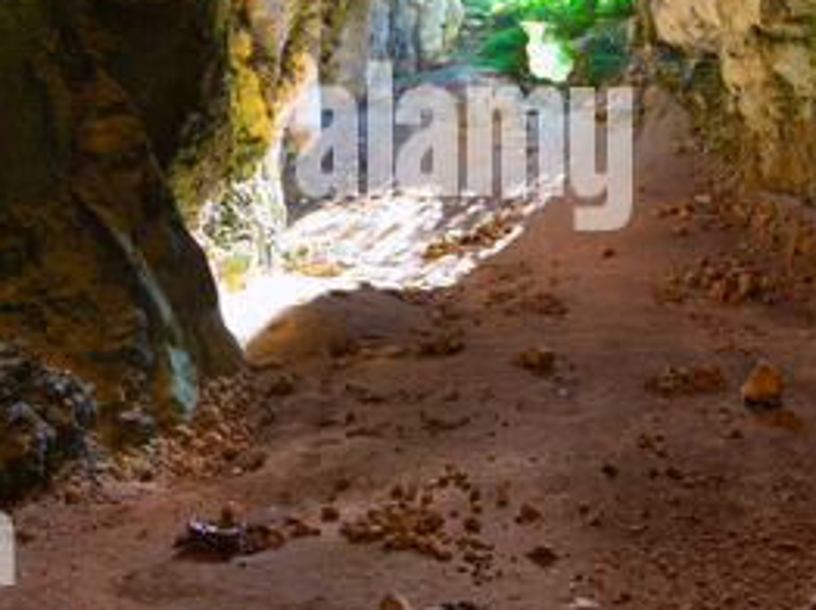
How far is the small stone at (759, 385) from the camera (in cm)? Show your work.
Edges: (763, 362), (763, 409)
Physical size: about 23.8 cm
Size in the image = 409 - 362 = 47 px
Focal length: about 920 px
Distance from the camera = focal length * physical size / size in the image = 920 * 23.8 / 47 = 465.9 cm
